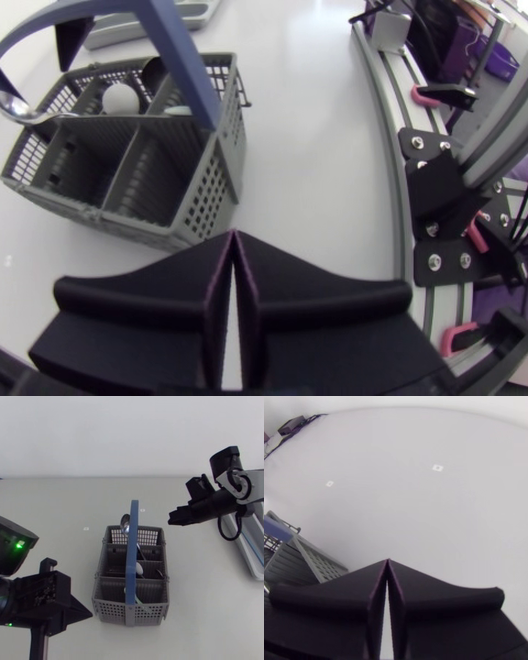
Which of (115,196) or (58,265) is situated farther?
(58,265)

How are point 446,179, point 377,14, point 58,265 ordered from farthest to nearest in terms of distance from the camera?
point 377,14 → point 58,265 → point 446,179

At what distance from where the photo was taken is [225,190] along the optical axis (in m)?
0.208

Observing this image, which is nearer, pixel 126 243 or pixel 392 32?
pixel 126 243

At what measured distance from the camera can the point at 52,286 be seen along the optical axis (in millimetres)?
211

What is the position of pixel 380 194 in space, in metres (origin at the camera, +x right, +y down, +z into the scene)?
(0.126, -0.002, 0.249)

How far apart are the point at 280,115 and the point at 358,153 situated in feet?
0.339

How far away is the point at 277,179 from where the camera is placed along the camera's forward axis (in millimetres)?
259

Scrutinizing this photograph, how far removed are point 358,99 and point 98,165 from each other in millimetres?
348

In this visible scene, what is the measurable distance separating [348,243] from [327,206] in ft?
0.142

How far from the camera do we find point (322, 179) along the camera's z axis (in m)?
0.258

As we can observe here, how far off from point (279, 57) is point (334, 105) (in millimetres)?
128

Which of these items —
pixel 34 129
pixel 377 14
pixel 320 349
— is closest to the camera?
pixel 320 349

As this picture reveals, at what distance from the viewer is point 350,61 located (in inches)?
13.34

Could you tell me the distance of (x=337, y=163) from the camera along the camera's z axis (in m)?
0.265

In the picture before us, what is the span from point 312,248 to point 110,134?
223 mm

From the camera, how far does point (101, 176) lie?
0.261 metres

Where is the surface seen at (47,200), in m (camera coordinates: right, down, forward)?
(-0.180, 0.006, 0.152)

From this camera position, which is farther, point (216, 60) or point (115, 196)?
point (216, 60)

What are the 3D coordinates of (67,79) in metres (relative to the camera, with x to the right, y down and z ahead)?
(-0.247, -0.149, 0.217)

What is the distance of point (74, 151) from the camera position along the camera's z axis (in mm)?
216

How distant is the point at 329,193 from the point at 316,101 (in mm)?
129

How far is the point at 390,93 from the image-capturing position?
0.839 feet
